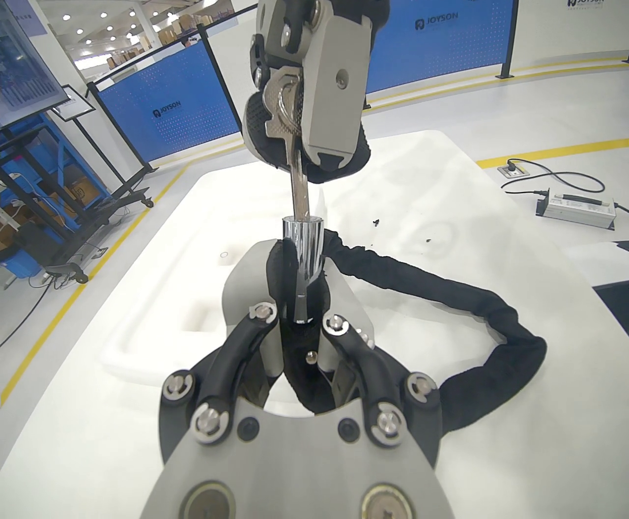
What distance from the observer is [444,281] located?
0.226 m

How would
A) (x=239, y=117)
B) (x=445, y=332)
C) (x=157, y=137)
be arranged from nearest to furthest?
(x=445, y=332) < (x=239, y=117) < (x=157, y=137)

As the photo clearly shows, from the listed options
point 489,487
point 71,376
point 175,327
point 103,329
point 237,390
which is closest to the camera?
point 237,390

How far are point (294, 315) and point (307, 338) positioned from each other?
1.3 cm

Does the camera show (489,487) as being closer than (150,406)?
Yes

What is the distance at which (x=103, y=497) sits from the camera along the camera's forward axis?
171 mm

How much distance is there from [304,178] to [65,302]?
216.4 centimetres

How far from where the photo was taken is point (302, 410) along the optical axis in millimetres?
190

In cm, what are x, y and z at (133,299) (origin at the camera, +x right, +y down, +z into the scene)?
(-24.7, 5.1, 33.8)

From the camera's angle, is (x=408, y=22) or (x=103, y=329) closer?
(x=103, y=329)

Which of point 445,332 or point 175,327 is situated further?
point 175,327

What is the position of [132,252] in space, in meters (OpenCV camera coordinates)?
(-1.272, -0.090, 1.739)

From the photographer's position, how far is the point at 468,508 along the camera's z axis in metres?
0.128

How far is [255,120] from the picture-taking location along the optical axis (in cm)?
9.5

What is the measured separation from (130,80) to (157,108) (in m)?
0.370

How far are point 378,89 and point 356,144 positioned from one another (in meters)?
3.141

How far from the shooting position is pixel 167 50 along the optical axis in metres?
2.328

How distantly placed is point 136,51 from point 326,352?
4.331 metres

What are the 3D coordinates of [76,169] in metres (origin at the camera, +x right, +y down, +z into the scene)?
(-2.383, -1.011, 2.339)

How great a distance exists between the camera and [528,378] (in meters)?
0.160

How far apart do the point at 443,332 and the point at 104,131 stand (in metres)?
3.934

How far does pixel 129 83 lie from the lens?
8.198 feet

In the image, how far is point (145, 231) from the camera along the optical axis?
1934 mm
